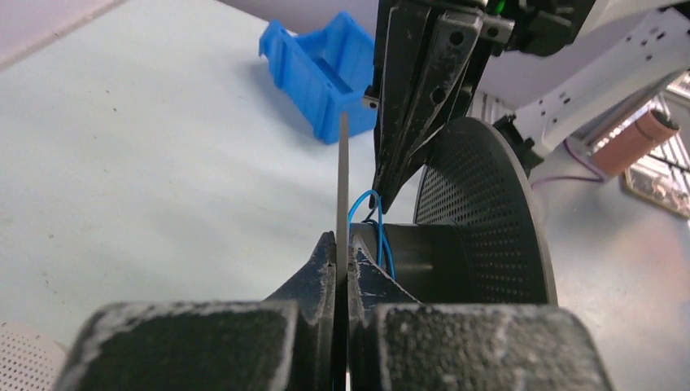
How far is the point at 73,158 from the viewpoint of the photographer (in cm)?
46.9

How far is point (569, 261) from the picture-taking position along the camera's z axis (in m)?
0.573

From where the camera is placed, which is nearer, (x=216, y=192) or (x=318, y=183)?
(x=216, y=192)

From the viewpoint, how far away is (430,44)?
0.663 feet

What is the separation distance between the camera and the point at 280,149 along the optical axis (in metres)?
0.564

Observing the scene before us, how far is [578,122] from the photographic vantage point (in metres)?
0.446

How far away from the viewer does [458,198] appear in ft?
0.596

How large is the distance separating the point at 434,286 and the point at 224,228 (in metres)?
0.363

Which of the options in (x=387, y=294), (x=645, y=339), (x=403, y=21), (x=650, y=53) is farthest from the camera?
(x=645, y=339)

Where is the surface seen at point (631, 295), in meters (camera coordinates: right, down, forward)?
(0.463, 0.162, 0.564)

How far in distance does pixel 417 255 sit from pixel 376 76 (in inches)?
5.62

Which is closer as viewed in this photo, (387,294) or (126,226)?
(387,294)

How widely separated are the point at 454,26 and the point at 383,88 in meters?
0.053

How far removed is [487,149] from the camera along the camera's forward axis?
0.151m

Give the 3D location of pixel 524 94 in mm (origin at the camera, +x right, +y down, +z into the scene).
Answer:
(391, -225, 770)

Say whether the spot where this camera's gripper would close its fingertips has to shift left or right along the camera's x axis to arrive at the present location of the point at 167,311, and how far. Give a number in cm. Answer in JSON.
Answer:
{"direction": "left", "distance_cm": 1.6}

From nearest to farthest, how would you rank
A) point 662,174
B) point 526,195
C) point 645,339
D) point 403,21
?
point 526,195 → point 403,21 → point 645,339 → point 662,174

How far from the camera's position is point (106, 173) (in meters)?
0.467

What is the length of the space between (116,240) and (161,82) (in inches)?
11.64

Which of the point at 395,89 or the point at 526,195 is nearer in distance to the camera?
the point at 526,195

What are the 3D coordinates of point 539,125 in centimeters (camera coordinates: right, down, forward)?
(25.6, -9.3, 46.5)

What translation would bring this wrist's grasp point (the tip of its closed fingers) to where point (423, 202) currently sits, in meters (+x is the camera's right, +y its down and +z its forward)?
(0.054, -0.015, 0.091)

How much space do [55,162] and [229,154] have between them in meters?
0.221

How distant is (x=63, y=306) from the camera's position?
0.370 metres

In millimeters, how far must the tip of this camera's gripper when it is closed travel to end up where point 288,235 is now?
343

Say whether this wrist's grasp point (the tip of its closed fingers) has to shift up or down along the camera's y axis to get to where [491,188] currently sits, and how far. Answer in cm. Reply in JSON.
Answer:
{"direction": "up", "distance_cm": 2.2}

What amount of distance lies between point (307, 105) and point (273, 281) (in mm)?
302
